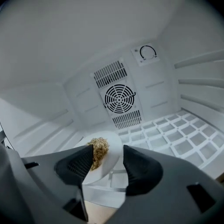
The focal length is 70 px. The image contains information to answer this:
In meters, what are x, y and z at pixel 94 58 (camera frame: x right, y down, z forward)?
(-0.045, -0.145, 0.146)

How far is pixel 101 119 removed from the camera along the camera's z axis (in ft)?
0.72

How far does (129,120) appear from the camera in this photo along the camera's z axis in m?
0.21

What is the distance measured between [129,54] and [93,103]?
0.570ft

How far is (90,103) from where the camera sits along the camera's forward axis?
7.96 inches

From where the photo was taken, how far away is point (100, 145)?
0.15 m

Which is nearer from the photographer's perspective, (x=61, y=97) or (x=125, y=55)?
(x=125, y=55)

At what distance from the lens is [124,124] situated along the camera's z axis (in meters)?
0.21

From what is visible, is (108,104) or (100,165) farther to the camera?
(108,104)

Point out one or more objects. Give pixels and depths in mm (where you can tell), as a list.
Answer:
- fan grille [118, 98]: 176 mm
- wire shelf [178, 133]
- white plate [110, 151]: 124 mm

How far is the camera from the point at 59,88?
0.18 m

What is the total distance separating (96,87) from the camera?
0.601 feet

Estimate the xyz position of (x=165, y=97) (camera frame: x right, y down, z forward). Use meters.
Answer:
(0.158, -0.043, 0.163)

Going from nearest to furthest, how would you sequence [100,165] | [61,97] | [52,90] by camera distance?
[100,165] → [52,90] → [61,97]

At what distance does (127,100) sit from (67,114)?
195mm

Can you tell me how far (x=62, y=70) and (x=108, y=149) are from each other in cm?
22.5

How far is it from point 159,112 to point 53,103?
319mm

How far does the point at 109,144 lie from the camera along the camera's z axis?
0.14 m
